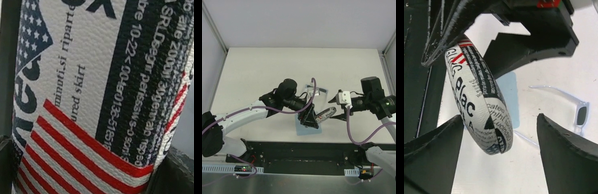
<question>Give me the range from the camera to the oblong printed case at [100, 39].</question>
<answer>roughly 96mm</answer>
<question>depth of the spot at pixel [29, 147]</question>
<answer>roughly 118mm</answer>
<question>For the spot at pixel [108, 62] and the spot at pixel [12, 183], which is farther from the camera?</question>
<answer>the spot at pixel [12, 183]</answer>
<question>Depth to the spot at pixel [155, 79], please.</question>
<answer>roughly 96mm</answer>
